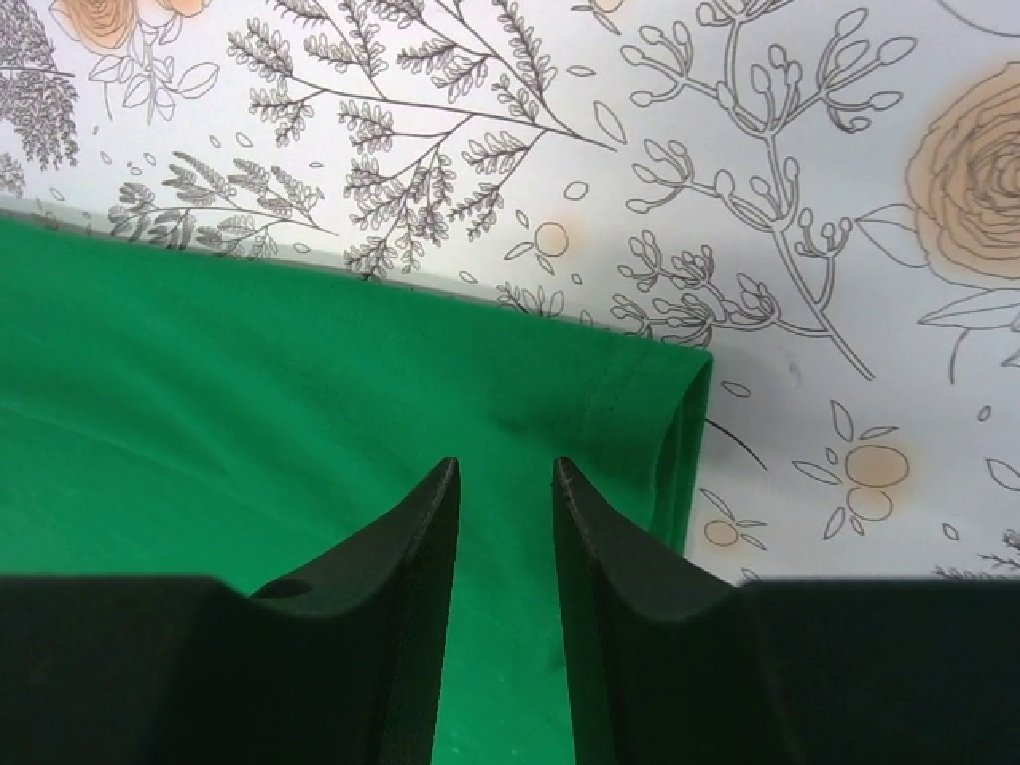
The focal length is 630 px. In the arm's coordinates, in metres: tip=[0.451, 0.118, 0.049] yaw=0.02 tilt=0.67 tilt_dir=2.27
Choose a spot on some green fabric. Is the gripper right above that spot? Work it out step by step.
Green fabric: pixel (211, 415)
Spot straight below the gripper: (549, 429)
Error right in the image ≈ -0.138 m
Error up in the image ≈ -0.022 m (as if seen from straight overhead; perspective puts the point's pixel above the landing spot)
Image right, in the arm's axes = (cos(yaw), sin(yaw)) = (cos(0.02), sin(0.02)) = (1.000, 0.020)
Image up, in the arm's axes = (-sin(yaw), cos(yaw)) = (-0.020, 1.000)
Move = error right × image right + error up × image up = -0.138 × (1.000, 0.020) + (-0.022) × (-0.020, 1.000) = (-0.138, -0.025) m
New position = tip + move = (0.451, 0.118) + (-0.138, -0.025) = (0.313, 0.093) m
Length of the move = √((-0.138)² + (-0.025)²) = 0.140 m
Lined up (within 0.02 m)? 0.140 ≥ 0.02, so no
